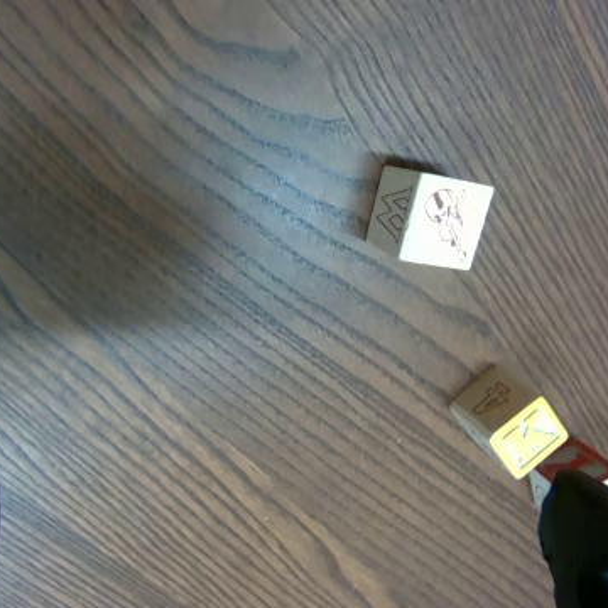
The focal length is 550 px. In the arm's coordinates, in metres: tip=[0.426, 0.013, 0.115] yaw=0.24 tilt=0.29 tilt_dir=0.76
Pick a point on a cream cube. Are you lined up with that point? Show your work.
Cream cube: pixel (428, 217)
Going straight down, the gripper lands at: (165, 296)
Error right in the image ≈ 0.088 m
Error up in the image ≈ 0.032 m
Image right, in the arm's axes = (cos(yaw), sin(yaw)) = (cos(0.24), sin(0.24)) = (0.971, 0.238)
Image up, in the arm's axes = (-sin(yaw), cos(yaw)) = (-0.238, 0.971)
Move = error right · image right + error up · image up = 0.088 · (0.971, 0.238) + 0.032 · (-0.238, 0.971) = (0.078, 0.052) m
New position = tip + move = (0.426, 0.013) + (0.078, 0.052) = (0.504, 0.065) m
Distance to move = √(0.078² + 0.052²) = 0.094 m
Lined up (within 0.02 m)? 0.094 ≥ 0.02, so no
